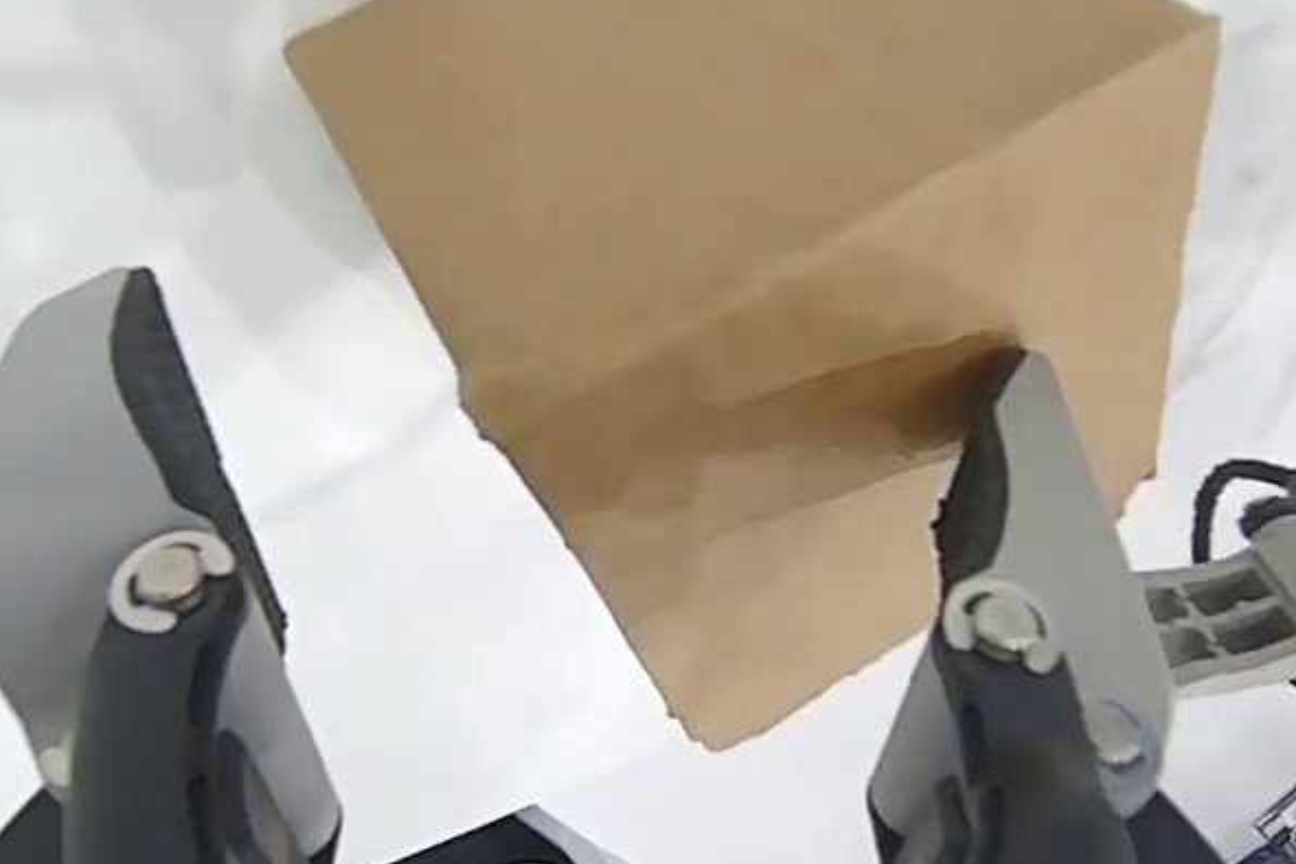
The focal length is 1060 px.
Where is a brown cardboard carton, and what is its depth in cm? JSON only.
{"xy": [722, 163], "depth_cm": 10.8}
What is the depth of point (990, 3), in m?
0.111
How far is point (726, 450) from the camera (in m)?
0.114
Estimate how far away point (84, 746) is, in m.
0.074
